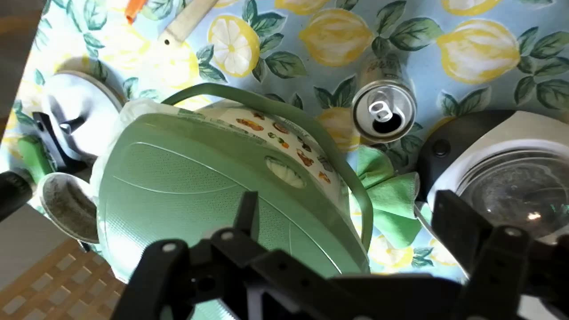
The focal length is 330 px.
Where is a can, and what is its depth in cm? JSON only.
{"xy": [384, 105], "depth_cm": 27.0}
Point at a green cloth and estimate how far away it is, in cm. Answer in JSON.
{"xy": [392, 189], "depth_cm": 42.7}
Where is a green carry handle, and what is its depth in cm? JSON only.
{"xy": [254, 100], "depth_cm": 37.7}
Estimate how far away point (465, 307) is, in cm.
7.3
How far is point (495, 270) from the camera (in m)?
0.089
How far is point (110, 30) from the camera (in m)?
0.469
